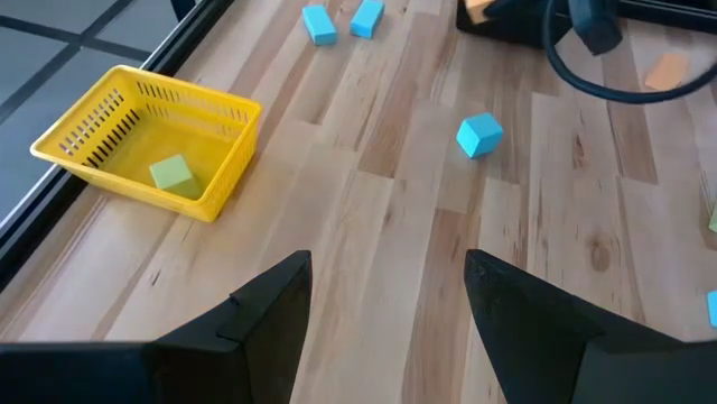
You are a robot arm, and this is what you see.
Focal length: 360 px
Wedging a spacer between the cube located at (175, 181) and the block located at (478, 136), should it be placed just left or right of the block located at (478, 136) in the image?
left
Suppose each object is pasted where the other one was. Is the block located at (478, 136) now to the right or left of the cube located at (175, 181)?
left
